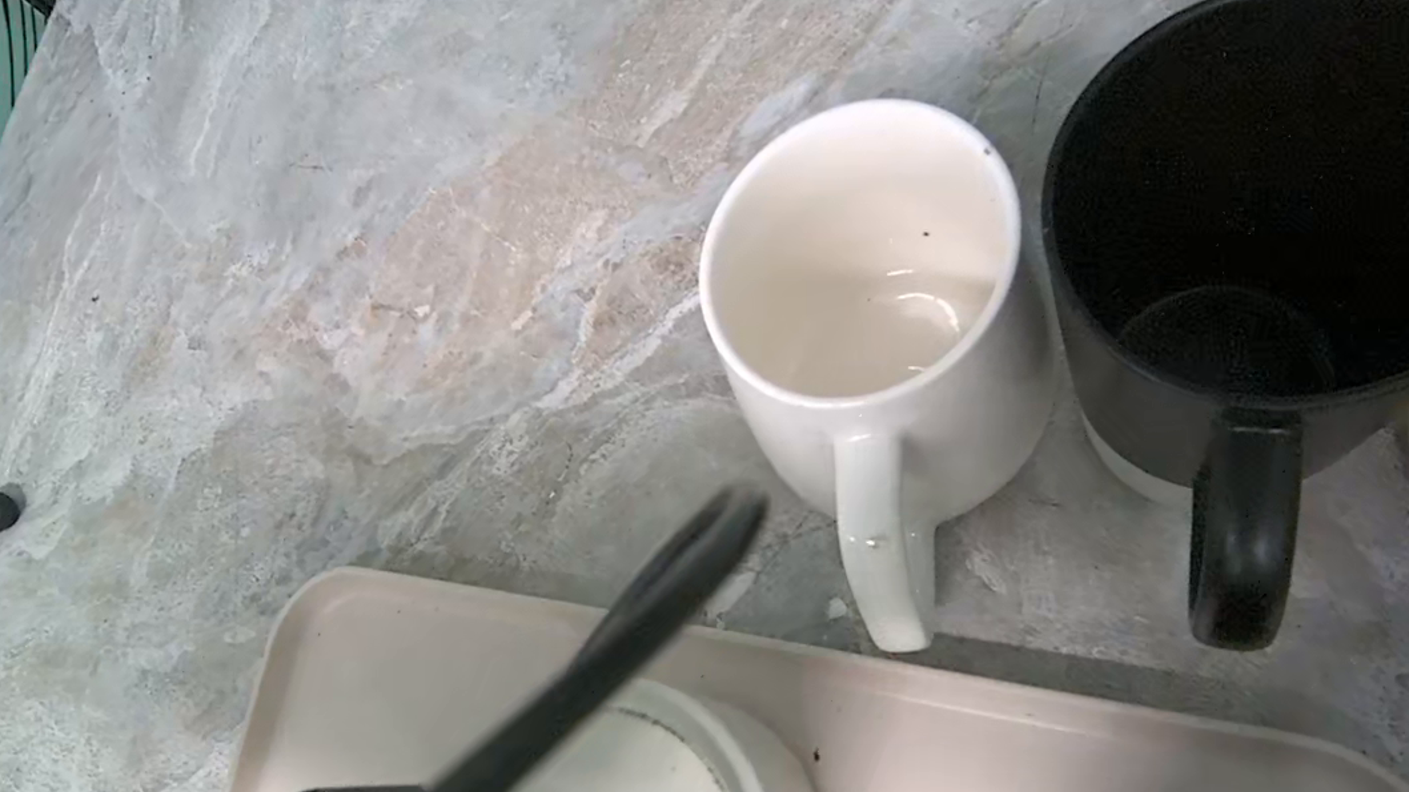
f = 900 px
Relative to the camera, the big white ceramic mug at x=813, y=240 sits at a depth of 267 mm.
Looking at the black mug at x=1311, y=212 and the handle at x=1248, y=490, the camera sits closer to the handle.
The maximum extent of the handle at x=1248, y=490 is roughly 46 mm.
